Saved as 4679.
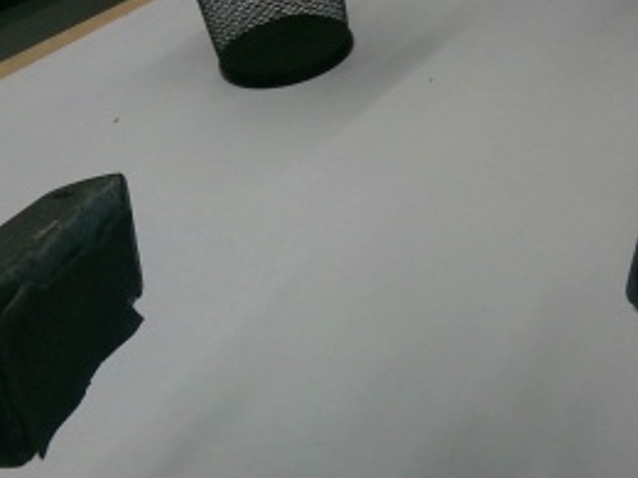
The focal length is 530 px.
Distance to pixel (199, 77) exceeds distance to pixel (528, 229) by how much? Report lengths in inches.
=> 5.5
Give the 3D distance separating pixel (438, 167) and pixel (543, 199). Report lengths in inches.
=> 1.8
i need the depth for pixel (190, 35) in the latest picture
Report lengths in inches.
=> 15.0
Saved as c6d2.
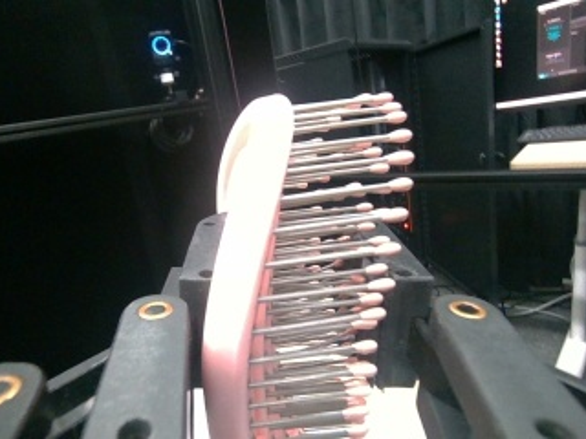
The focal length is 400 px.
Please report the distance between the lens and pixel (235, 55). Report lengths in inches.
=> 50.2
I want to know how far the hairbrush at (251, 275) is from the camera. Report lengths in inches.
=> 2.7
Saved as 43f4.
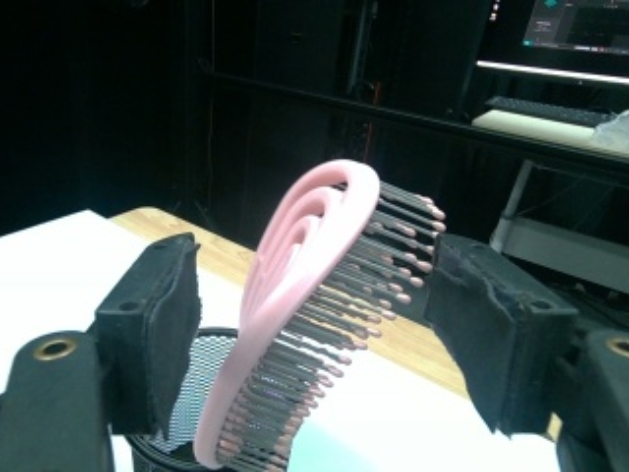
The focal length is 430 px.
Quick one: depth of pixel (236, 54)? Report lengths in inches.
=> 55.4
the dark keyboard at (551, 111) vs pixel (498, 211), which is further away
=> pixel (498, 211)
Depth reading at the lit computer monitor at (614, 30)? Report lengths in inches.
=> 48.5
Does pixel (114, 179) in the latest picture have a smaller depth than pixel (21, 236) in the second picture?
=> no
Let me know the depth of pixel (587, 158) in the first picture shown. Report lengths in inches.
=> 8.1
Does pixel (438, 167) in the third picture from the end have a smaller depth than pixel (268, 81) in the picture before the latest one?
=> yes
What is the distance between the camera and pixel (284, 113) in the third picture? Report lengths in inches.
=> 58.8
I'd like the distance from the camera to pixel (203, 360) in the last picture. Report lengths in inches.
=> 9.5
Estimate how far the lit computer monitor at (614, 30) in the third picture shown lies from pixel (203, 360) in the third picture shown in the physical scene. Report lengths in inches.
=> 57.7
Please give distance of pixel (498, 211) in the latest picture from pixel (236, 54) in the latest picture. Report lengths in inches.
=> 42.0
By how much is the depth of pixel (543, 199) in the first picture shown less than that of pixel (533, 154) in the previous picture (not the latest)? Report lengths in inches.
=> 35.6
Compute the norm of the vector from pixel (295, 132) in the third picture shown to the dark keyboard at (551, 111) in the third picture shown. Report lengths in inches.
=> 30.5
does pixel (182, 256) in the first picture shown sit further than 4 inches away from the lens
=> yes
